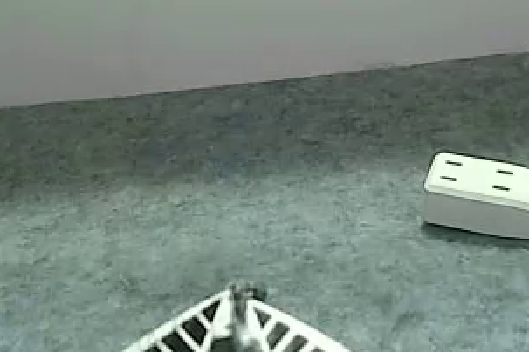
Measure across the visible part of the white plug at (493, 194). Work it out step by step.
Real size ≈ 3.2 cm
Opposite edges: (486, 234), (500, 162)
Apparent size = √((500 − 486)² + (234 − 162)²) = 73 px
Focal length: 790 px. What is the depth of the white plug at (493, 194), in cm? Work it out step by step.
Distance from the camera = focal length × real size ÷ apparent size = 790 × 3.2 ÷ 73 = 34.6 cm
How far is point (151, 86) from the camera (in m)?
0.479
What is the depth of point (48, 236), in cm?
37.4
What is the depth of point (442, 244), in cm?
33.2
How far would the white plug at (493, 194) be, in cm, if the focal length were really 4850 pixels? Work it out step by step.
Distance from the camera = focal length × real size ÷ apparent size = 4850 × 3.2 ÷ 73 = 212.6 cm
